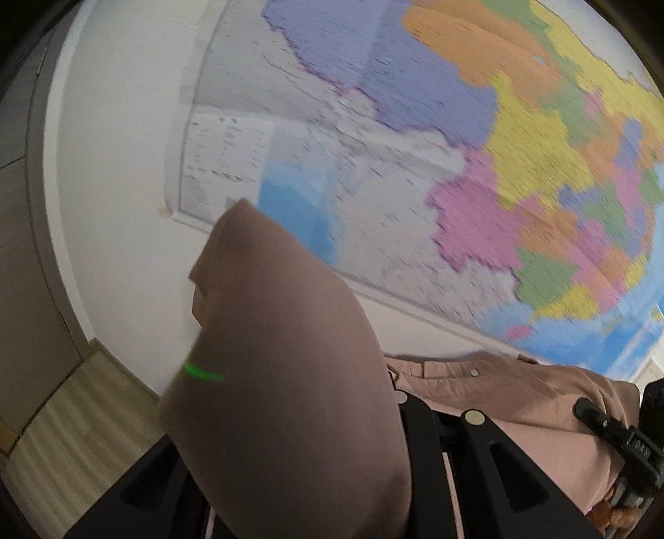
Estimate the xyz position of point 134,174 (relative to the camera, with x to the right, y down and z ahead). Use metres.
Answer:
(-0.323, -0.177, 0.293)

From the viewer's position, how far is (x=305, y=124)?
0.688 feet

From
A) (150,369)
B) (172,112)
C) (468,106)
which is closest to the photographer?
(468,106)

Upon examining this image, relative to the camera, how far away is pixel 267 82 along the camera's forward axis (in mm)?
192

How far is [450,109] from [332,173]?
0.427 ft

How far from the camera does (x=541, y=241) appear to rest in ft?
0.644

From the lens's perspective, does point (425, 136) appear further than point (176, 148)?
No

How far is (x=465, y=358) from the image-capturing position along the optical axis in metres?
0.296

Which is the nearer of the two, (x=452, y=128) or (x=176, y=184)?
(x=452, y=128)

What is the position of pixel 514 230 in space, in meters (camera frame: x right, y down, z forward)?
(0.182, -0.053, 0.203)

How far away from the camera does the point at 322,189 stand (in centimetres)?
24.1

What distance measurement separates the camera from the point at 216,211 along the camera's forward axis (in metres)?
0.289

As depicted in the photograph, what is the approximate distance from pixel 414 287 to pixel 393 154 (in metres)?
0.140

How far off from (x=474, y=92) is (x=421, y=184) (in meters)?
0.109

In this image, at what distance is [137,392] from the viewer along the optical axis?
698 mm

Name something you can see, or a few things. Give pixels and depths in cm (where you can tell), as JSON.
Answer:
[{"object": "wall map", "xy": [456, 145], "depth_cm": 18.5}, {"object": "garment", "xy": [290, 394]}]

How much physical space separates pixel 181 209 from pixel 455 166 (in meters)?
0.340

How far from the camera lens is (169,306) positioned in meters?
0.428
